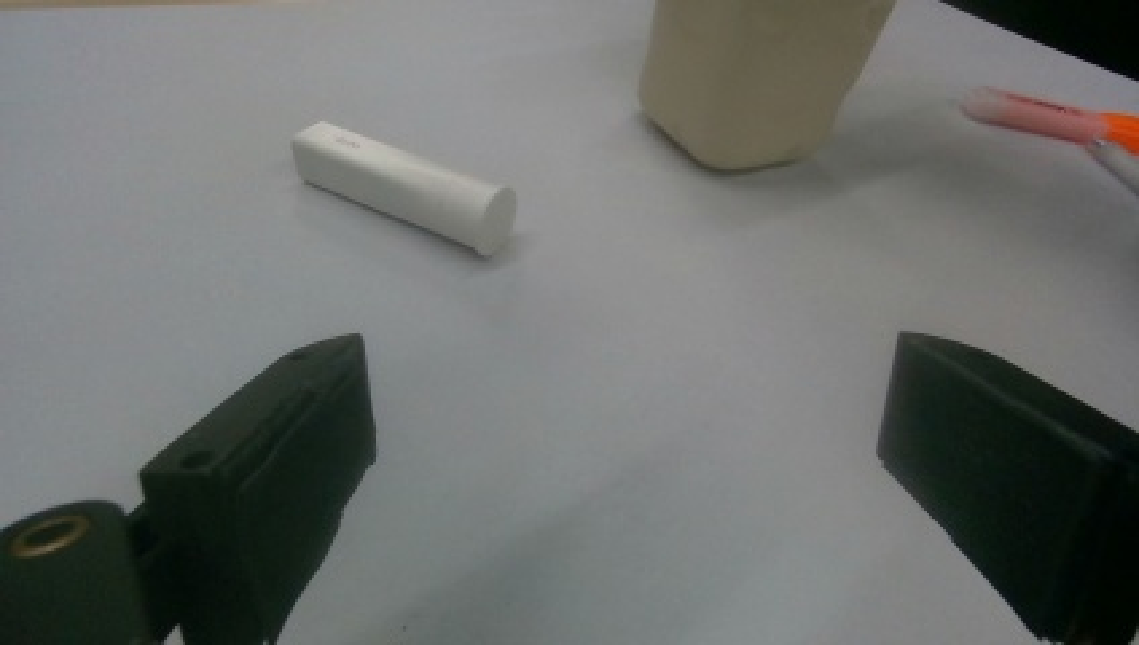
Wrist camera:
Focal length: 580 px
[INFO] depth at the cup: 24.3 centimetres
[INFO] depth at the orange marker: 35.9 centimetres
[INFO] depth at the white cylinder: 20.8 centimetres
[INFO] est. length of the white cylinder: 9.1 centimetres
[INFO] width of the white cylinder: 2.4 centimetres
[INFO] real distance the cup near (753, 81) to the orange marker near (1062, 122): 25.9 centimetres
